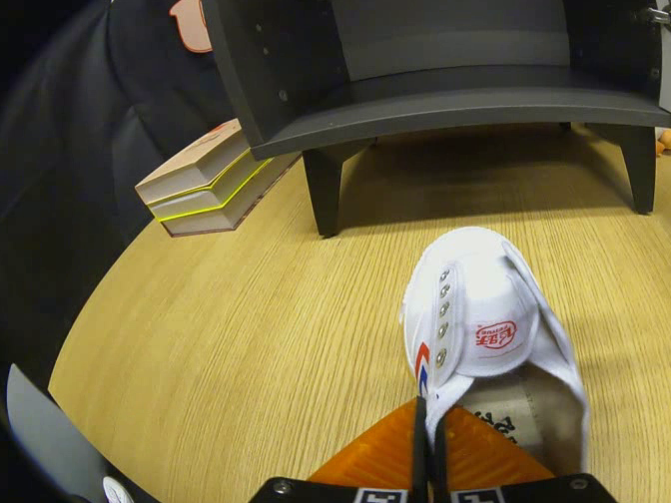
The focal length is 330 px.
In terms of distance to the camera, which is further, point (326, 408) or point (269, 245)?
point (269, 245)

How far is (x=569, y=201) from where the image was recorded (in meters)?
0.253

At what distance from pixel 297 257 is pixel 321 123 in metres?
0.148

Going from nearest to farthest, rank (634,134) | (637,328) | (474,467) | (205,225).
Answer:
(474,467), (637,328), (634,134), (205,225)

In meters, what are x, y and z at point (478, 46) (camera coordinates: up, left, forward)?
(0.335, -0.167, 0.338)

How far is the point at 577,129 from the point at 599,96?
9.77 inches

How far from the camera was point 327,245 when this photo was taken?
320mm

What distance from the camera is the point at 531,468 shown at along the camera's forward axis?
0.067 m

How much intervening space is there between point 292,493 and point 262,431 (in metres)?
0.148

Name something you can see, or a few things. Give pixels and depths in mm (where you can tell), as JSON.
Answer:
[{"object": "wooden table", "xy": [234, 347], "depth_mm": 265}, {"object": "dark grey shoe cabinet", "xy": [443, 68]}, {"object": "white canvas shoe", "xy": [483, 317]}]

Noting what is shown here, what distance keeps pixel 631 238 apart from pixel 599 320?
11.0 cm

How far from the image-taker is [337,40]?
1.255ft

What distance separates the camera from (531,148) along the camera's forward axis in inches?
13.70

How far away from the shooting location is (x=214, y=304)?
0.326 metres

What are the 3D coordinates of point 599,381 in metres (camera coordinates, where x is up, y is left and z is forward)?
(-0.089, -0.148, 0.130)

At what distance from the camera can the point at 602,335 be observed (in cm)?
15.0

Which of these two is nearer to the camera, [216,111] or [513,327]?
[513,327]

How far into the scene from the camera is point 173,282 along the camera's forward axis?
0.406 m
